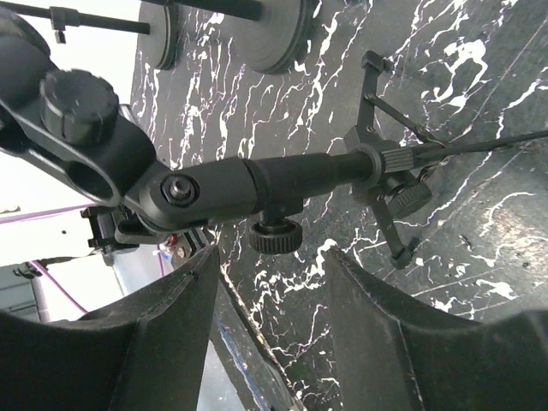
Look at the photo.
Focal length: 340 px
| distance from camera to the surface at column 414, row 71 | 9.3 inches |
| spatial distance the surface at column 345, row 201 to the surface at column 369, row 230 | 1.3 inches |
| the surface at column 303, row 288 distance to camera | 14.5 inches |
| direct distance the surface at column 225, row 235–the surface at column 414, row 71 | 12.8 inches |
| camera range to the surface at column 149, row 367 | 2.6 inches |
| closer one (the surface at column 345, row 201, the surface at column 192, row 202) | the surface at column 192, row 202 |
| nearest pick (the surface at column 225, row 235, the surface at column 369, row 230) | the surface at column 369, row 230 |
